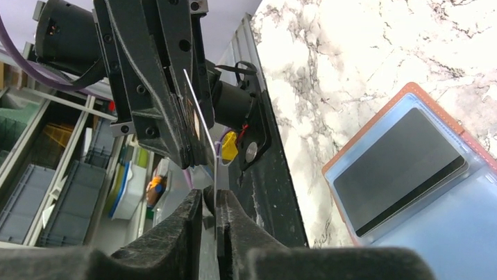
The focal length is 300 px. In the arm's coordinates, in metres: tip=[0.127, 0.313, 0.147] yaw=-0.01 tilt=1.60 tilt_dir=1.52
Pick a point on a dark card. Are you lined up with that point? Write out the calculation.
Dark card: pixel (400, 170)
Where the gripper would land if lowered vertically: (385, 246)
Error right in the picture ~ 0.032 m
Error up in the picture ~ 0.041 m
Picture right, in the arm's axes = (cos(yaw), sin(yaw)) = (cos(-0.01), sin(-0.01)) = (1.000, -0.010)
Picture up, in the arm's axes = (-sin(yaw), cos(yaw)) = (0.010, 1.000)
Move = error right * picture right + error up * picture up = 0.032 * (1.000, -0.010) + 0.041 * (0.010, 1.000) = (0.032, 0.041) m
New position = tip + move = (0.127, 0.313) + (0.032, 0.041) = (0.159, 0.354) m
Length of the move = sqrt(0.032**2 + 0.041**2) = 0.052 m
Lined up (within 0.02 m)? 0.052 >= 0.02, so no
